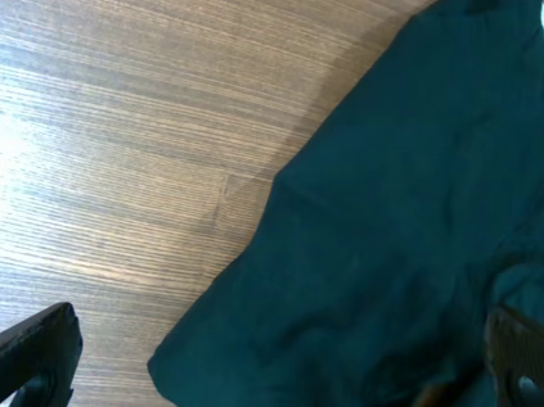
> You're trying to reach the black fabric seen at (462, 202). Move left or right?
Right for the black fabric.
> The black fabric: how far in front of the fingers, along the direction the hand points? I need it in cm.
The black fabric: 26.4 cm.
